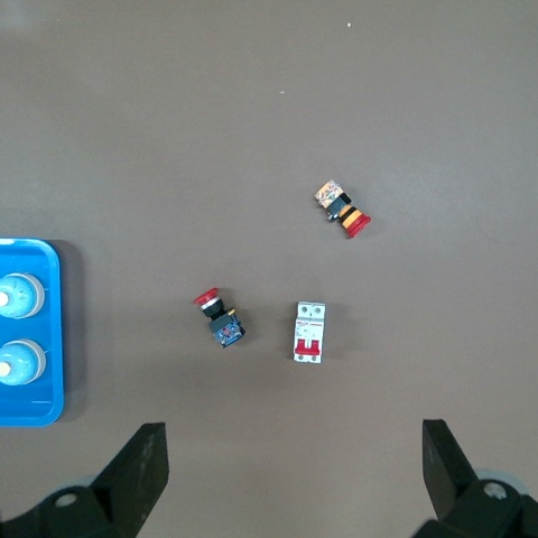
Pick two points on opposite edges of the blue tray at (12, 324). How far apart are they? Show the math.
Actual size: about 26.1 cm
Opposite edges: (12, 239), (12, 425)
Size in the image = 425 - 239 = 186 px
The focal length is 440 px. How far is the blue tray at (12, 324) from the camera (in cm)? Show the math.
Distance = focal length * actual size / size in the image = 440 * 26.1 / 186 = 61.7 cm
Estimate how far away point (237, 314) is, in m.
0.61
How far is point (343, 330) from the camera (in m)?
0.61
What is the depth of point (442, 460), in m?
0.12
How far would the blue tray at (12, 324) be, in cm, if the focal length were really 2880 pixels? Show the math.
Distance = focal length * actual size / size in the image = 2880 * 26.1 / 186 = 404.1 cm
